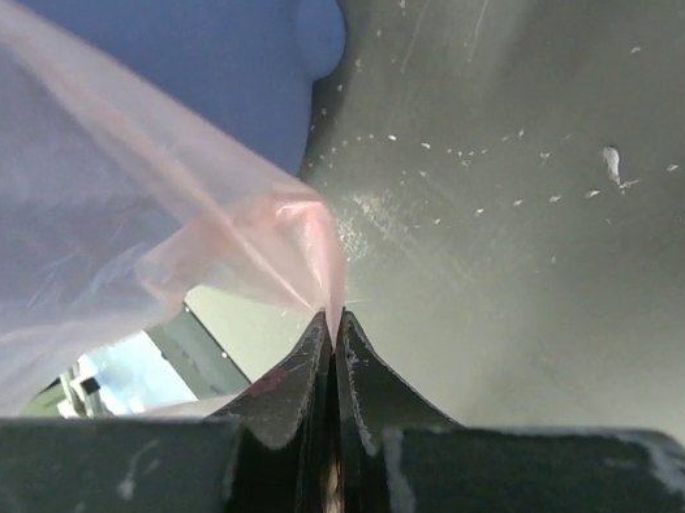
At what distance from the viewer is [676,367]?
0.156 meters

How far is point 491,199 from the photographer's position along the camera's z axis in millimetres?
178

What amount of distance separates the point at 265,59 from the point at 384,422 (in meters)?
0.138

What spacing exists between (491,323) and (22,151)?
0.553ft

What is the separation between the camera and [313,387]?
3.61 inches

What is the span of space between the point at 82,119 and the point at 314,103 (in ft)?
0.334

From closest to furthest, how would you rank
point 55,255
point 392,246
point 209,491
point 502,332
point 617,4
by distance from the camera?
point 209,491, point 617,4, point 55,255, point 502,332, point 392,246

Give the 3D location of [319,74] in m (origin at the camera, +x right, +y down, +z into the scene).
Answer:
(-0.009, -0.072, 0.202)

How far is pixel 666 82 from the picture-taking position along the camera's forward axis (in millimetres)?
126

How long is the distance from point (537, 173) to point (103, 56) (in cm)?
13.2

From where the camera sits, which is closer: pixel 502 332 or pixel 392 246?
pixel 502 332

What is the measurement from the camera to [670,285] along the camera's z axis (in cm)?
14.6

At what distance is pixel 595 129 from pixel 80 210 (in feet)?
0.496

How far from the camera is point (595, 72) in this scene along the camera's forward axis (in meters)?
0.136

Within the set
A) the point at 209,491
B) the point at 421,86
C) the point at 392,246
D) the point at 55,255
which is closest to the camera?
the point at 209,491

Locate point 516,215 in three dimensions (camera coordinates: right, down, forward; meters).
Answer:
(0.059, -0.014, 0.173)

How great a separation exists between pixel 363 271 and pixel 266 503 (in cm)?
20.3

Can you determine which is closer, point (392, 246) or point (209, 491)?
point (209, 491)

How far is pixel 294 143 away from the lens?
20.3cm

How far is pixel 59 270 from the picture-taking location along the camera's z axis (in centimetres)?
15.3

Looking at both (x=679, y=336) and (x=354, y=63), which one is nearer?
(x=679, y=336)

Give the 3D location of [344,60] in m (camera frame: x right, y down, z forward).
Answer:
(0.001, -0.076, 0.198)

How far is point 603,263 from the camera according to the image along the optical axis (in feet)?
0.519
